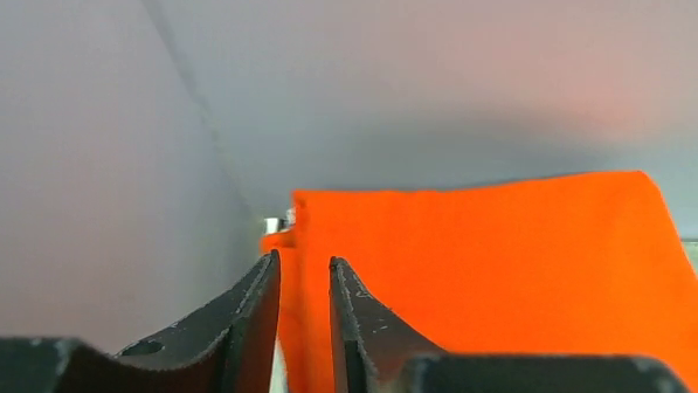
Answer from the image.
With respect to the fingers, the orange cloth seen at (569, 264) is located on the right.
